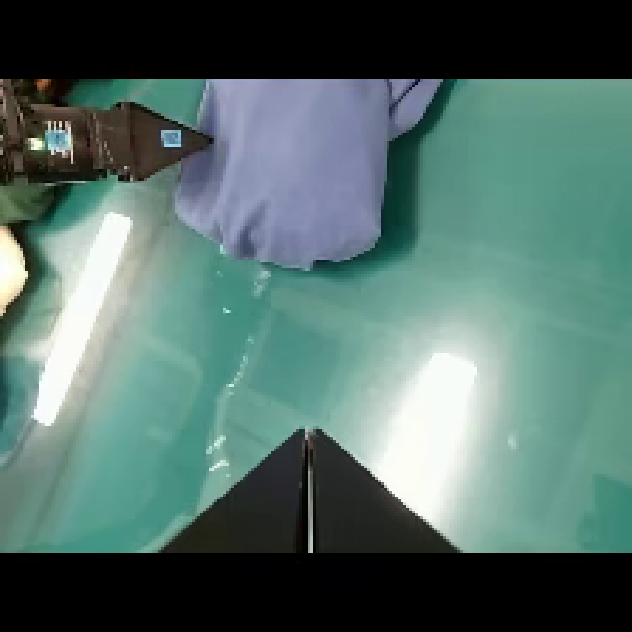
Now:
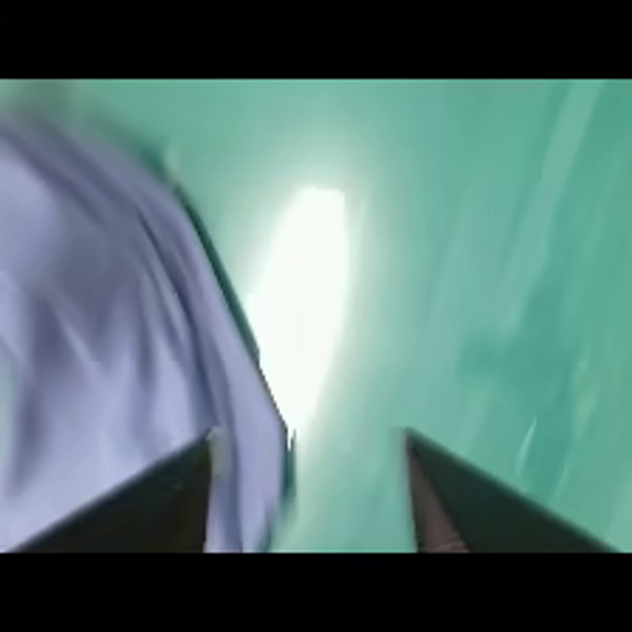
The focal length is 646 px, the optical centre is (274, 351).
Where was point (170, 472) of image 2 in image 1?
on the gripper
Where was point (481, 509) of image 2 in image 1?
on the gripper
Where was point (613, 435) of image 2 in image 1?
out of view
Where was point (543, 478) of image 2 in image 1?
out of view
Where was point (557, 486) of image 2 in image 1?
out of view
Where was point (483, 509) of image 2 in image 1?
on the gripper
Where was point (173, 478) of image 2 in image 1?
on the gripper
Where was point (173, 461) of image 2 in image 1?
on the gripper
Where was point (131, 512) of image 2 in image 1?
on the gripper
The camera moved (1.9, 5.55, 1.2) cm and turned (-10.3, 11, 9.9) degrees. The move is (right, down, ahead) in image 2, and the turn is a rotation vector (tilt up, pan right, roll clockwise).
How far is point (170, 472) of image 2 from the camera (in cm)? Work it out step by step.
Match in image 1: it moves with the camera, so can't triangulate
Estimated depth ≈ 13.6 cm
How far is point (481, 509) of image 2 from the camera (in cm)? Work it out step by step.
Match in image 1: it moves with the camera, so can't triangulate
Estimated depth ≈ 12.3 cm
